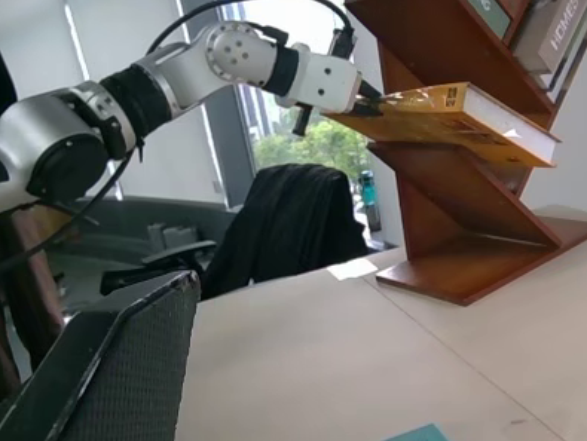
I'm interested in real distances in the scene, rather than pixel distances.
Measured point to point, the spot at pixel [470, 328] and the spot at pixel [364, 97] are 24.4 cm apart.
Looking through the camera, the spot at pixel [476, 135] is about 52.5 cm away.
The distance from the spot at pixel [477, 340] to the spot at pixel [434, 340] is 4.1 cm.
